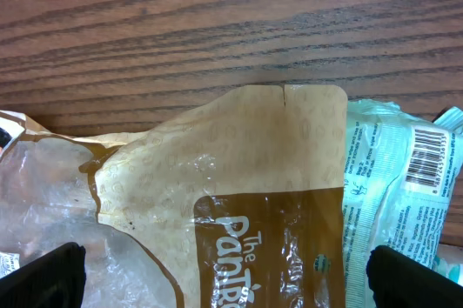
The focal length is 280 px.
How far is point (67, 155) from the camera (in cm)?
13.2
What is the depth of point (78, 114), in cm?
16.9
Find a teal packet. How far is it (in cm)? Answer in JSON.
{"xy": [389, 184], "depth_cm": 12.3}
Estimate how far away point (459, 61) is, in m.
0.13
